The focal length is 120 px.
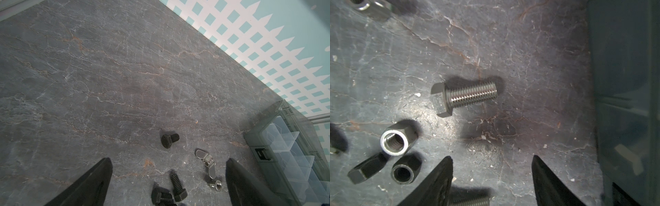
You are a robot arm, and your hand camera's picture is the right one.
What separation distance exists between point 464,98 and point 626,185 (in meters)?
0.15

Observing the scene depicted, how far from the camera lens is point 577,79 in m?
0.11

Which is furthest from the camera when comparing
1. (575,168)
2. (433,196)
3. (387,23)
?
(575,168)

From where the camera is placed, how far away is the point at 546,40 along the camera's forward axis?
10.1 cm

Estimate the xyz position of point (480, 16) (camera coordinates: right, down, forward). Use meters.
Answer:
(-0.010, -0.064, 0.096)

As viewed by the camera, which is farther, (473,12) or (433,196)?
(473,12)

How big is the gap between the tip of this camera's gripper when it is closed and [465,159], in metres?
0.04

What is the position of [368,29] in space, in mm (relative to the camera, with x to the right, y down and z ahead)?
(-101, -54, 94)

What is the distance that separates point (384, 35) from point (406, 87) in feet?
0.14

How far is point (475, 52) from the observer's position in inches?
3.97

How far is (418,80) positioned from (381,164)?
79mm

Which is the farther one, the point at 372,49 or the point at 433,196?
the point at 372,49

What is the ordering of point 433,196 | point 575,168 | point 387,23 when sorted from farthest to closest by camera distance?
point 575,168, point 387,23, point 433,196

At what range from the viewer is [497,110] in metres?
0.11

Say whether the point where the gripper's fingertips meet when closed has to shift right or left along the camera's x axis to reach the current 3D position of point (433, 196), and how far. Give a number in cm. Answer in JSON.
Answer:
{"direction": "left", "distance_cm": 3.3}

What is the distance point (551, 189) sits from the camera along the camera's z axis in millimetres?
65

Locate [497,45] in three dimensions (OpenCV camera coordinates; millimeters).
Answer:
(5, -43, 101)

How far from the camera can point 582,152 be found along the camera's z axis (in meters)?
0.12

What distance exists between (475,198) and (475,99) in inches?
3.91

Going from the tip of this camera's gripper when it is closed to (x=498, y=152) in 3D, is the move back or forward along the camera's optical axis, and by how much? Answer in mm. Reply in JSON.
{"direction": "forward", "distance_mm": 24}

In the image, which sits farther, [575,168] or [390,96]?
[575,168]

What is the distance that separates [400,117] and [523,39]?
0.13m

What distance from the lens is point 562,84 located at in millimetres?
109

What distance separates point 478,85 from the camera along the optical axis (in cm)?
9.4

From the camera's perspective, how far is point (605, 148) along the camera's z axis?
11.2cm

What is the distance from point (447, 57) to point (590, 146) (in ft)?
0.54

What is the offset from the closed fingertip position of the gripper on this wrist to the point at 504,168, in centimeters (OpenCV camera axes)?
(1.3, 1.8, 2.7)
